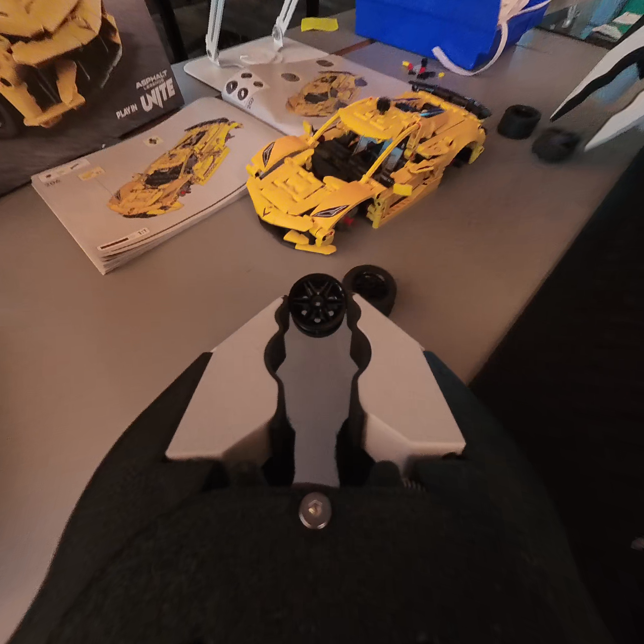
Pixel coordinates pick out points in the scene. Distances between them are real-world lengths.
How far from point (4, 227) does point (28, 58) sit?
0.168 meters

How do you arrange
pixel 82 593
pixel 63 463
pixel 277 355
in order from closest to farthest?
pixel 82 593 < pixel 277 355 < pixel 63 463

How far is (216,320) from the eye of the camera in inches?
8.92

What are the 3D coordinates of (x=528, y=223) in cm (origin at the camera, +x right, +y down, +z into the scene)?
(21.7, -10.4, 28.3)

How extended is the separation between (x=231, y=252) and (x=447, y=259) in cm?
20.9

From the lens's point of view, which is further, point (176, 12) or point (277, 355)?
point (176, 12)

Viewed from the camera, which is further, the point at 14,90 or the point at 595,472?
the point at 14,90

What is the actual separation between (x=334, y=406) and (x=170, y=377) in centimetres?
12.5

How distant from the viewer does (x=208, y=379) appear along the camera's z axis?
0.082m

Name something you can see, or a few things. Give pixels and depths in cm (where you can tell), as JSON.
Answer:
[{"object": "open instruction booklet", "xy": [139, 188], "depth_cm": 30.3}, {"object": "black rubber-tyred wheel", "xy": [370, 291]}, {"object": "dark set box", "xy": [69, 69], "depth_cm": 29.3}, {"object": "grey table", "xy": [209, 296], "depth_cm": 23.8}]

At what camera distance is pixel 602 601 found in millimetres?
126

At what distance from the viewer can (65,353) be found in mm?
211

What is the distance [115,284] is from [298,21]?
314.0cm

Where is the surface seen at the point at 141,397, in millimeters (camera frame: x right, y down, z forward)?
(-131, 55, 195)

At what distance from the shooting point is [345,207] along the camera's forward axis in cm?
22.8

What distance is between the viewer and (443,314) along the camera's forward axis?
0.229m

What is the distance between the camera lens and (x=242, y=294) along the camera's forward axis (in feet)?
0.784

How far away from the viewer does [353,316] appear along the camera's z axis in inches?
5.07
